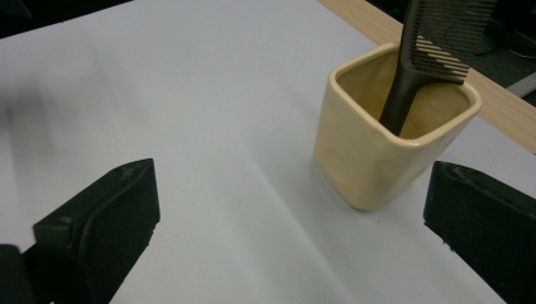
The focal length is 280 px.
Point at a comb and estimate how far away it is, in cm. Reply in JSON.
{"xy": [445, 23], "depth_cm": 17.9}
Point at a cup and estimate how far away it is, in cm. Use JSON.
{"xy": [371, 161], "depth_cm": 18.7}
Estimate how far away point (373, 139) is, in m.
0.17
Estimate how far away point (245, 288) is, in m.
0.22
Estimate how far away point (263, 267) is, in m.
0.23
